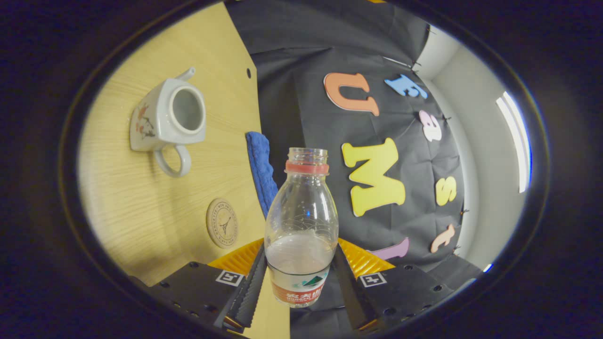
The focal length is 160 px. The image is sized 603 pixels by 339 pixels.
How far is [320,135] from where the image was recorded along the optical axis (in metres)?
0.66

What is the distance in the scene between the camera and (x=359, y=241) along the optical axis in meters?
0.60

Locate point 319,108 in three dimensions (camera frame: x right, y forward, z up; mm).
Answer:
(77, 667, 352)

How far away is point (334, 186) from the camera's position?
2.113ft

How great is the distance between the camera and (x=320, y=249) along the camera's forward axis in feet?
0.32

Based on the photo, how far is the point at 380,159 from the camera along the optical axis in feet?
2.19

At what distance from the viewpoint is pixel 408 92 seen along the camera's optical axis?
0.76 metres

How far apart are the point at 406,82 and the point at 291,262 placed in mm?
1417

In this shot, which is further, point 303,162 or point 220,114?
point 220,114

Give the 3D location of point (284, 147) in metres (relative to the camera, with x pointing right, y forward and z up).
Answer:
(-0.082, 0.654, 0.130)

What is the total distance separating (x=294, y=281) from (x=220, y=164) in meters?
0.27

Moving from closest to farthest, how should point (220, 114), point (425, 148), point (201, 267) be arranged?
point (201, 267) < point (220, 114) < point (425, 148)

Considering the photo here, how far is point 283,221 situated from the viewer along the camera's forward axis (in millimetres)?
104

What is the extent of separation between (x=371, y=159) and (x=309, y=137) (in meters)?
0.32

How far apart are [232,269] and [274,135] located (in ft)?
2.12

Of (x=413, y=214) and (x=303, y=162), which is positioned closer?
(x=303, y=162)

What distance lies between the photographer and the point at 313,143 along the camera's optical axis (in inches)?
25.77
